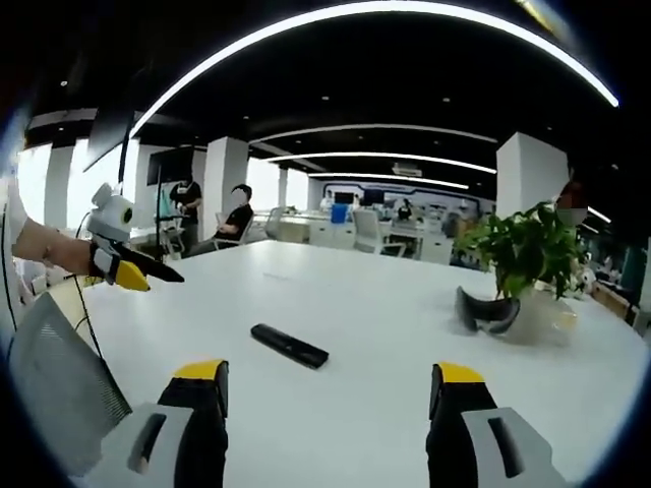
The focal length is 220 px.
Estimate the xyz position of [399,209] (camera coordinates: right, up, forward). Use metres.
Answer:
(1.909, 1.352, 5.282)

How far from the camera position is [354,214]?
236.4 cm

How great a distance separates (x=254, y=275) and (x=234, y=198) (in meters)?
2.029

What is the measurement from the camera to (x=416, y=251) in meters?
2.777

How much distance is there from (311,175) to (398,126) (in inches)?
122.25

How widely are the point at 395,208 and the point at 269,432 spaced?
5711 millimetres

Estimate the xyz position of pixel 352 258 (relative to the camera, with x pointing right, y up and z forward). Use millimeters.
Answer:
(127, 14, 1031)

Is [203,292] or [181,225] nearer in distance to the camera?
[203,292]

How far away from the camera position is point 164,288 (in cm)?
50.7

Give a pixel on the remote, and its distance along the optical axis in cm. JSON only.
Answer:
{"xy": [290, 347], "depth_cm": 32.7}

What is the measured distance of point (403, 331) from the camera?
40.8 cm

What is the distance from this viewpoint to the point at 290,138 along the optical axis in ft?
13.531

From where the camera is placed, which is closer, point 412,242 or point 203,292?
point 203,292

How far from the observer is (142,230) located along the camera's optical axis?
1.854 metres

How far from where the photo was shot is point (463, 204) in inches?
188.64

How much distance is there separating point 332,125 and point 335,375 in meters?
3.986

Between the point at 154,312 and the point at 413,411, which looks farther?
the point at 154,312

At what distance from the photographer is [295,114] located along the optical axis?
2.875 meters
